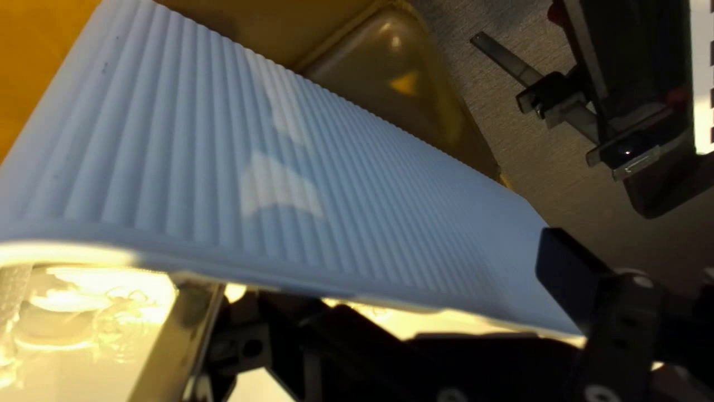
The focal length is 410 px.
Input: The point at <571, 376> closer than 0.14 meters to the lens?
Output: yes
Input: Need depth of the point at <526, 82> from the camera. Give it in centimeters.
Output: 39.6
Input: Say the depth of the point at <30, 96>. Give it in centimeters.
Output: 22.7
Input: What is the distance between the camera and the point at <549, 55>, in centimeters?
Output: 115.6
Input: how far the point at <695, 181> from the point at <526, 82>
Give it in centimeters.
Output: 19.6
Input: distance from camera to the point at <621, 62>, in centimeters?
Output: 29.0
